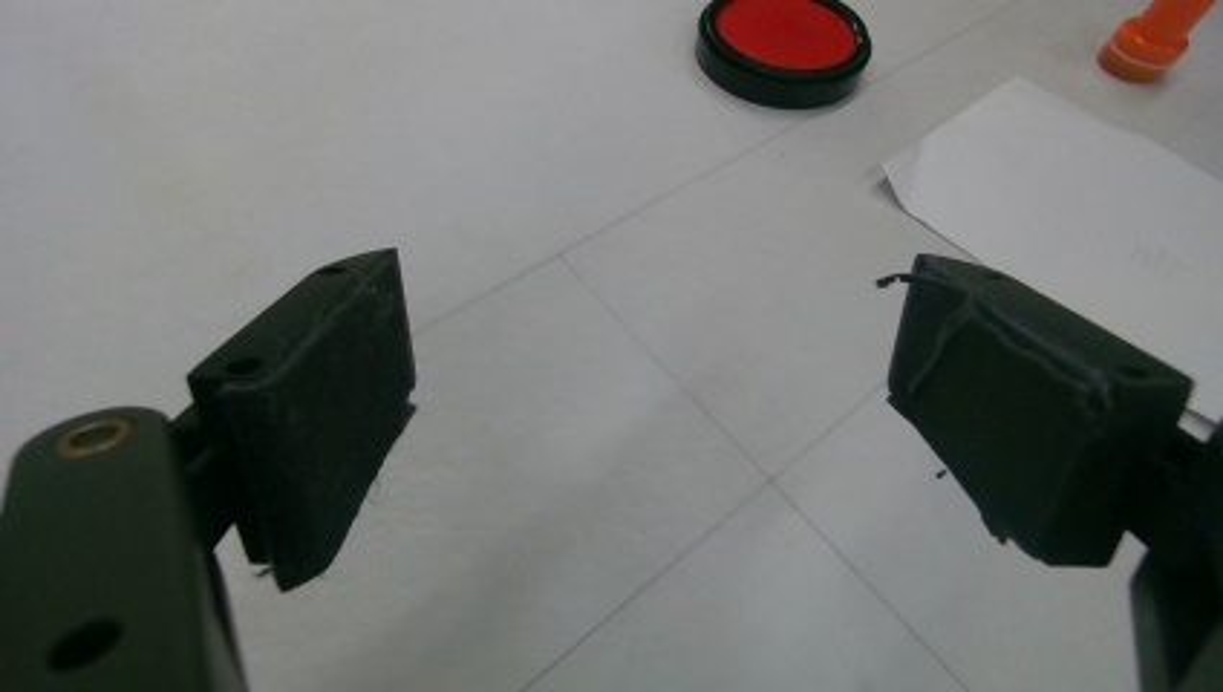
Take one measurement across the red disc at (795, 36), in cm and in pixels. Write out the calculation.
True size ≈ 5.3 cm
Opposite edges: (722, 36), (852, 36)
Size in pixels = 852 − 722 = 130 px
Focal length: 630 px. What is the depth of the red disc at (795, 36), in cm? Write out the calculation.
Depth = focal length × true size ÷ size in pixels = 630 × 5.3 ÷ 130 = 25.7 cm
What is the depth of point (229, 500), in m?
0.07
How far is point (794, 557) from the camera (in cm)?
14.8
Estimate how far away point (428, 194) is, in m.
0.20
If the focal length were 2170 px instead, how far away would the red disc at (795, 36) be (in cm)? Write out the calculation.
Depth = focal length × true size ÷ size in pixels = 2170 × 5.3 ÷ 130 = 88.5 cm
